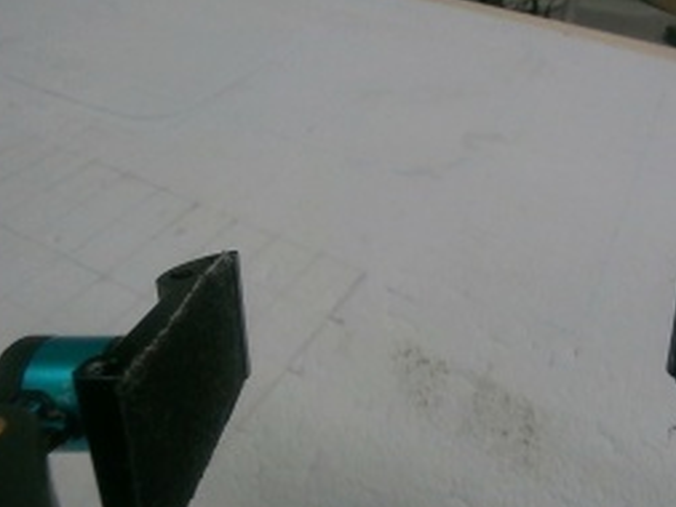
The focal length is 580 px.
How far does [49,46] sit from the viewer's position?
1.161 feet

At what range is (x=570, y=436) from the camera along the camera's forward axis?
0.516 ft

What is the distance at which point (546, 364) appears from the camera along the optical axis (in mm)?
176

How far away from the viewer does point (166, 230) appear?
228mm

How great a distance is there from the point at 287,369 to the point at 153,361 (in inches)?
4.21

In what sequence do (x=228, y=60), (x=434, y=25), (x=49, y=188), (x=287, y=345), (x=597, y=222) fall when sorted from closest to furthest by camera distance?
(x=287, y=345)
(x=597, y=222)
(x=49, y=188)
(x=228, y=60)
(x=434, y=25)

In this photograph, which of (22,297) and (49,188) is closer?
(22,297)

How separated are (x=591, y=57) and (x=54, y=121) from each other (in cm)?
29.8

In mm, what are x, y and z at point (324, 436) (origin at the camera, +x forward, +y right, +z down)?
(161, -3, 51)

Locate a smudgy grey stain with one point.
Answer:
[468,390]

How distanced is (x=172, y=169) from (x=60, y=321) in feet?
0.288

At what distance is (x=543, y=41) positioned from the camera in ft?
1.175

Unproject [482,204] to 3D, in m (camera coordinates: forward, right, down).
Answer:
(0.236, 0.060, -0.020)

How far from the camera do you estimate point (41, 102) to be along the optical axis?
0.996ft

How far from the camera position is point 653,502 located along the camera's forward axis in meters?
0.142

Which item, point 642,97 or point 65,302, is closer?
point 65,302

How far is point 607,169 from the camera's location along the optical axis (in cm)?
25.4

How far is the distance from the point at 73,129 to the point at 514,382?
231mm
